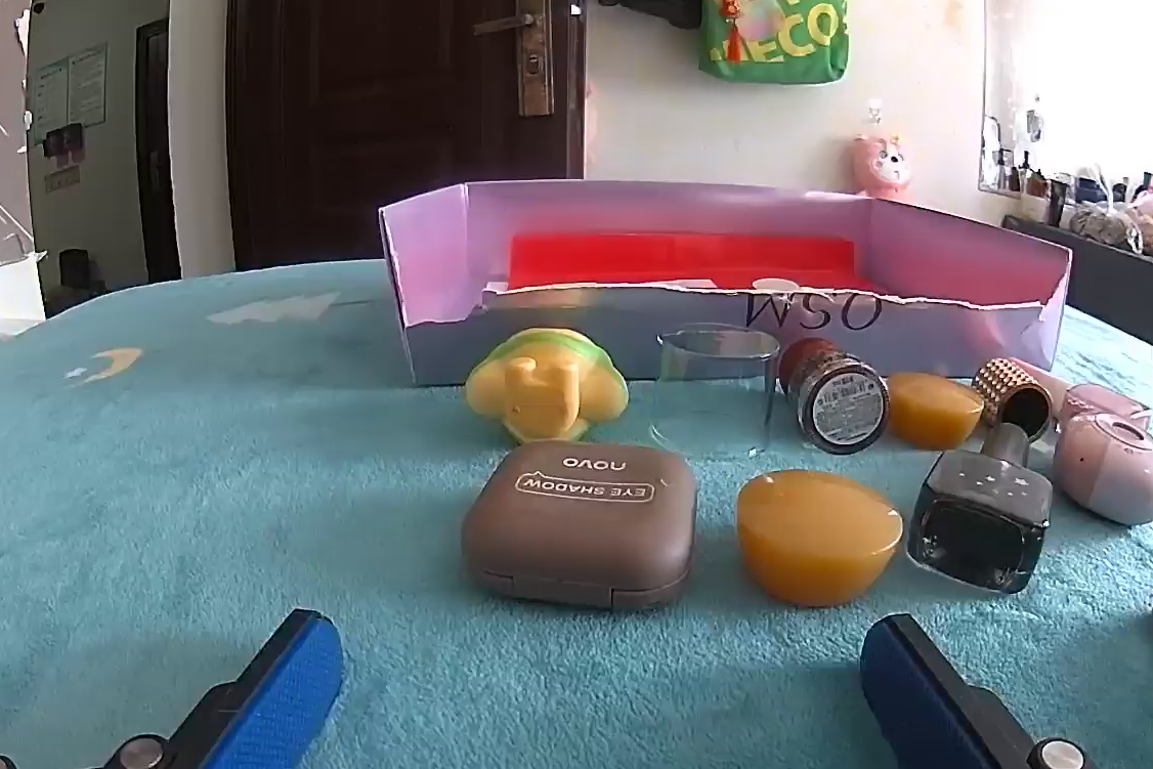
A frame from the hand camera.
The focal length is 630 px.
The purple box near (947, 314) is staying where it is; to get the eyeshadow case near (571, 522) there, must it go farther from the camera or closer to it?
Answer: farther
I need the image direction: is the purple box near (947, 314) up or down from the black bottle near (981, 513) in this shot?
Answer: up
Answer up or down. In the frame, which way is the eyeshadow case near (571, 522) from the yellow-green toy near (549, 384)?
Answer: down
